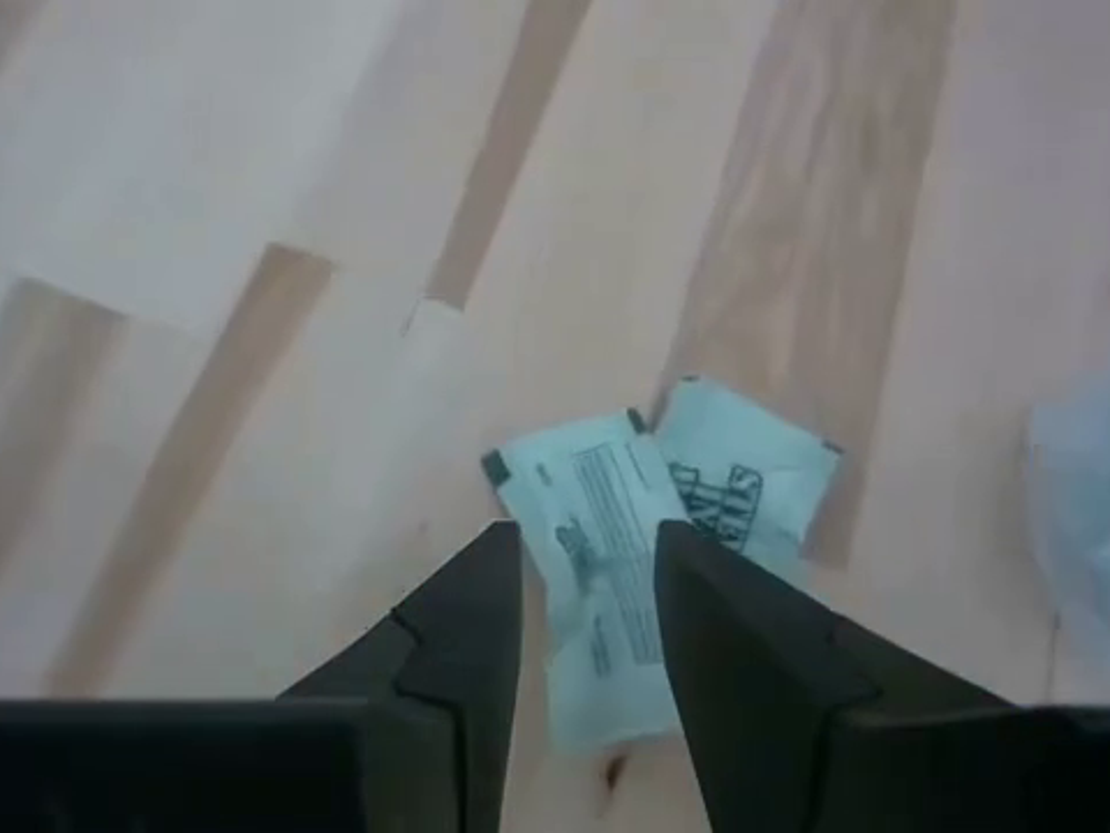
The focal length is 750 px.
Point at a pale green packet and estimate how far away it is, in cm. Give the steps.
Position in the image: (579, 475)
Endpoints: (568, 424), (645, 734)
Size in the image = √((645 − 568)² + (734 − 424)²) = 319 px
True size ≈ 6.0 cm
Depth = focal length × true size / size in the image = 750 × 6.0 / 319 = 14.1 cm
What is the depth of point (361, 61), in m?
0.182
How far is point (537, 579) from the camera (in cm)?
14.4
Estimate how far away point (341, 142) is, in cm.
17.4
